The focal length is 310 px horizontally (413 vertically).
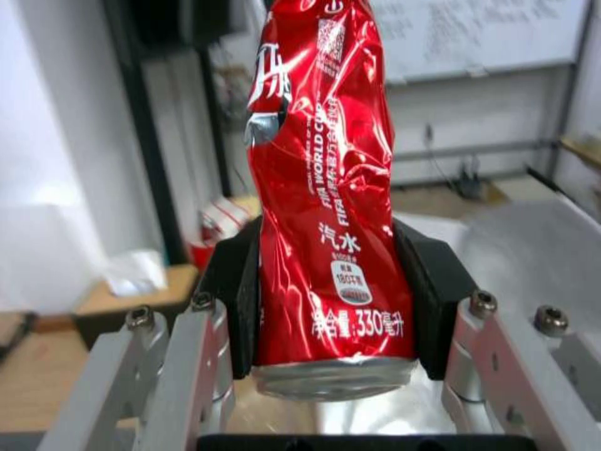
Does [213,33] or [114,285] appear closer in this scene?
[114,285]

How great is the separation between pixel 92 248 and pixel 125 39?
34.3 centimetres

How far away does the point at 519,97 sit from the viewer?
2.363 metres

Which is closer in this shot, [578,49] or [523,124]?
[578,49]

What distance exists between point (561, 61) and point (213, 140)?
7.967ft

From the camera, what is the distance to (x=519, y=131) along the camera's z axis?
2477 mm

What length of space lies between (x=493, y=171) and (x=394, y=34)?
1.340 m

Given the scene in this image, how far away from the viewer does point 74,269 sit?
638 mm

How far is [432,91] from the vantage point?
2347 millimetres

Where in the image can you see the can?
(329, 220)

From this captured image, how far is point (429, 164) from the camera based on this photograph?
101.90 inches

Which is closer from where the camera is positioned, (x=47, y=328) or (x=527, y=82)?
(x=47, y=328)

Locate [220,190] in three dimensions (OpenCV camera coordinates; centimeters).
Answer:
(-34.2, -11.3, 129.9)

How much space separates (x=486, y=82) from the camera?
2.315 m

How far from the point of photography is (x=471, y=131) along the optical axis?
2478mm

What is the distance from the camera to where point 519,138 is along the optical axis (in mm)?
2501

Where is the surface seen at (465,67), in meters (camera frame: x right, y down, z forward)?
(1.156, -0.830, 2.094)

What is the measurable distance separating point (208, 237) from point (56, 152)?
0.533 metres
